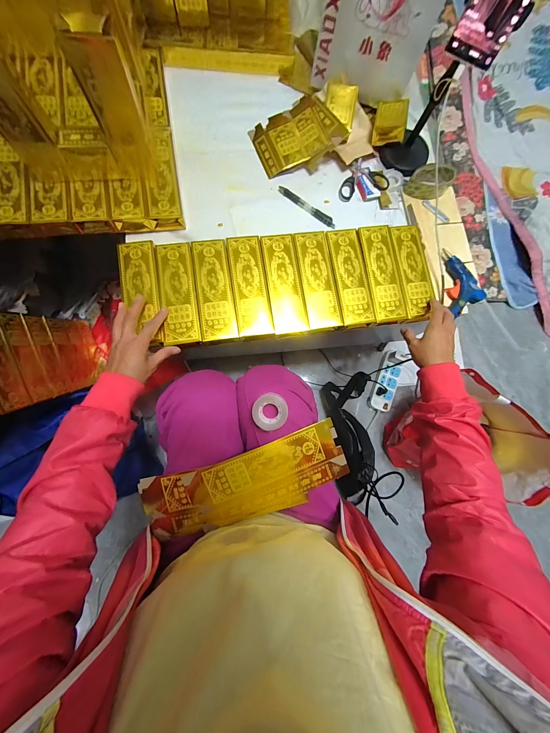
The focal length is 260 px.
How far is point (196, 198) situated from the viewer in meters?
0.531

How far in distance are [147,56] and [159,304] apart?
52.3 centimetres

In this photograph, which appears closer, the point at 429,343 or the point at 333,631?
the point at 333,631

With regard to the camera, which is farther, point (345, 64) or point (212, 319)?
point (345, 64)

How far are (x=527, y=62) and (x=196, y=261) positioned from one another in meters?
1.597

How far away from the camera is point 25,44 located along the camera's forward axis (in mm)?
471

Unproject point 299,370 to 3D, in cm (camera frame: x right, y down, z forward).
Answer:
(8.3, 1.3, 88.5)

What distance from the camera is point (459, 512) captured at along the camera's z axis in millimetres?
318

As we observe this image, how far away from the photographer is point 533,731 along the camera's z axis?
0.429 feet

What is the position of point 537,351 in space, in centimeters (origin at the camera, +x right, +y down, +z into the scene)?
(95.4, -5.6, 93.9)

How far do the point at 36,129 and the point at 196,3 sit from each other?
0.433 meters

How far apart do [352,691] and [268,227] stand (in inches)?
25.00

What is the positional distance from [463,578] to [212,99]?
0.917 metres

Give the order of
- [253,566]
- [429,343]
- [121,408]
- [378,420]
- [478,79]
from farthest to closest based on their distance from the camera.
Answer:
[478,79], [378,420], [429,343], [121,408], [253,566]

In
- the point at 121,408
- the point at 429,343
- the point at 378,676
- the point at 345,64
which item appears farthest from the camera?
the point at 345,64

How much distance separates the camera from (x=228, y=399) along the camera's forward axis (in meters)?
0.424

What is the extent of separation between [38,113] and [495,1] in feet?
2.116

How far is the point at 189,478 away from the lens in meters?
0.401

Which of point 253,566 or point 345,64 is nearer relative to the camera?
point 253,566

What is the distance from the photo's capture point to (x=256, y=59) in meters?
0.570

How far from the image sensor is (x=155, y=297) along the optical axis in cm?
46.9

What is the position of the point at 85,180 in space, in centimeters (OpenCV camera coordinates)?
(-34.3, -33.7, 46.9)

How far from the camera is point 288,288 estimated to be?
48.9 centimetres
